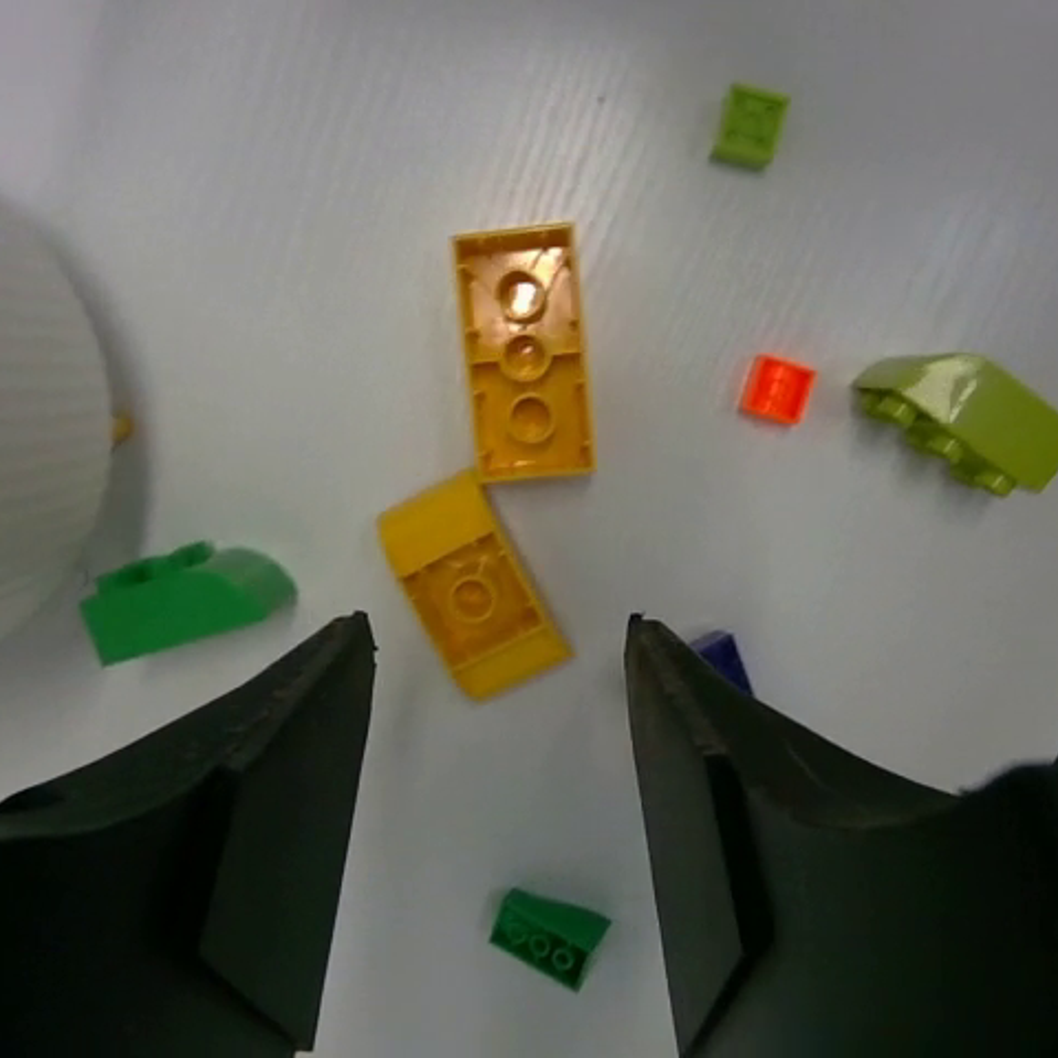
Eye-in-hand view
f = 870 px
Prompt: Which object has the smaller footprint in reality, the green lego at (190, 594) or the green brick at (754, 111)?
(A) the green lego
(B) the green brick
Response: B

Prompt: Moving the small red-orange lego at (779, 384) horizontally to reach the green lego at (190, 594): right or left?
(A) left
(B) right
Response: A

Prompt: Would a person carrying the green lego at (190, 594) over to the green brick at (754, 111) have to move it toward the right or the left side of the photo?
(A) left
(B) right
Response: B

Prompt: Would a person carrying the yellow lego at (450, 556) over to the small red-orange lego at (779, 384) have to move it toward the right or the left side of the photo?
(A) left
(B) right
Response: B

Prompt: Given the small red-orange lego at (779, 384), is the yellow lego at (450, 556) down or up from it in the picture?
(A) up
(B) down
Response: B

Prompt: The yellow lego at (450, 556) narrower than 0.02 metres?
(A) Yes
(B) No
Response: B

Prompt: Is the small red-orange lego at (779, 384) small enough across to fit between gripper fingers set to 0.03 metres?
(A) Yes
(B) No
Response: A

